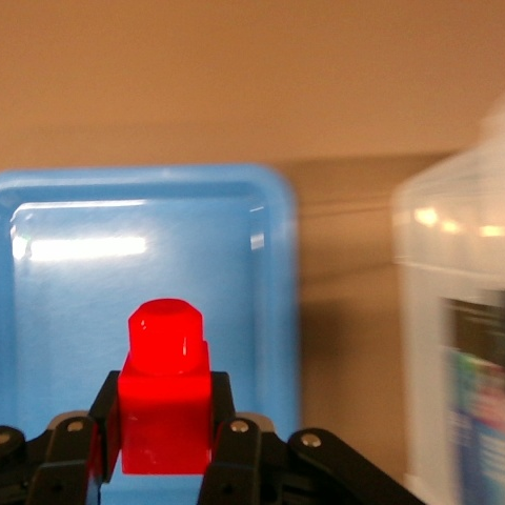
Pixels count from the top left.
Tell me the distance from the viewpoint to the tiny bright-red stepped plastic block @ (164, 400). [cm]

I'd say 13.2 cm.

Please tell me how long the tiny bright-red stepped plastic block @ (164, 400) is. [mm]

Looks like 60 mm.

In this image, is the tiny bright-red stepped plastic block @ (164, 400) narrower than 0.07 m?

yep

